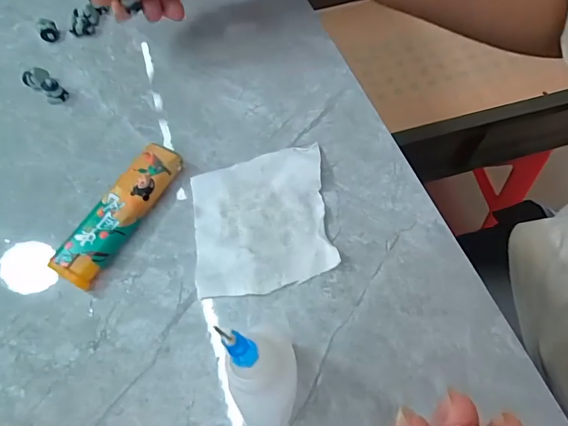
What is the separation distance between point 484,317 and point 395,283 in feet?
0.12

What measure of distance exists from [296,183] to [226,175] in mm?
37

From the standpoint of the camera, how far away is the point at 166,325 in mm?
174

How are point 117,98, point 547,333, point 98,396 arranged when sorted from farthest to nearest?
point 547,333 → point 117,98 → point 98,396

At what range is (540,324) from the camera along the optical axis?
0.30m

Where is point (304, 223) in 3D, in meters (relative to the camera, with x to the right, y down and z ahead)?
(0.009, 0.005, 0.190)

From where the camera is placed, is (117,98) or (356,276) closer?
(356,276)

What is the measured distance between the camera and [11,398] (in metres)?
0.16

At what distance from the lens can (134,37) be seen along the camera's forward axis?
0.26 metres

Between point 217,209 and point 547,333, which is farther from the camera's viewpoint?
point 547,333

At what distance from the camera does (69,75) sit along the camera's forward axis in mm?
253

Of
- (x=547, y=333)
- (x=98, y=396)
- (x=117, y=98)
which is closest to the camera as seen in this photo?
(x=98, y=396)

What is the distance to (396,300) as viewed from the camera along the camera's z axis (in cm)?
17.2

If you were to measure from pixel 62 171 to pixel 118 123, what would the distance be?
41 mm

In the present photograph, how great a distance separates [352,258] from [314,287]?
2.2 centimetres

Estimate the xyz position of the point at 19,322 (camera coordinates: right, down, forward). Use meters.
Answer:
(-0.118, 0.049, 0.179)

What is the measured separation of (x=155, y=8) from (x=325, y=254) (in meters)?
0.17

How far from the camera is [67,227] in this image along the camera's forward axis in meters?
0.20

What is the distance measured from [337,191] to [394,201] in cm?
2.8

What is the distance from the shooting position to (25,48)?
0.878 feet

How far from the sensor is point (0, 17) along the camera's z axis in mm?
286

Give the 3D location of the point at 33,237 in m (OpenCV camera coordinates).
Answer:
(-0.123, 0.012, 0.199)
